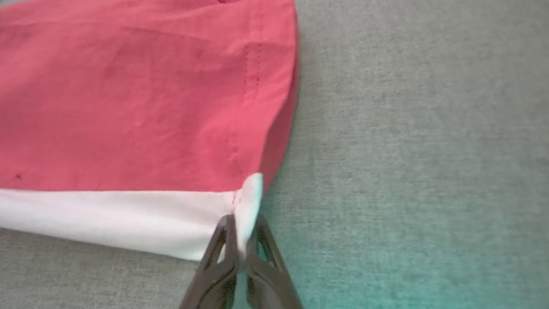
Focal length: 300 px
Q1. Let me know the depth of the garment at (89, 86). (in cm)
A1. 11.2 cm.

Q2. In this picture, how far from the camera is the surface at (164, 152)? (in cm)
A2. 11.1 cm.

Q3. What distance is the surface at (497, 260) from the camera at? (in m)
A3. 0.088 m.

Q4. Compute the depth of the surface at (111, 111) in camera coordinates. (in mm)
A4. 113 mm.

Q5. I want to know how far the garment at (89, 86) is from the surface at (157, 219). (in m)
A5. 0.060 m.

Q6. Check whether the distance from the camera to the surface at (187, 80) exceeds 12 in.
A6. No.

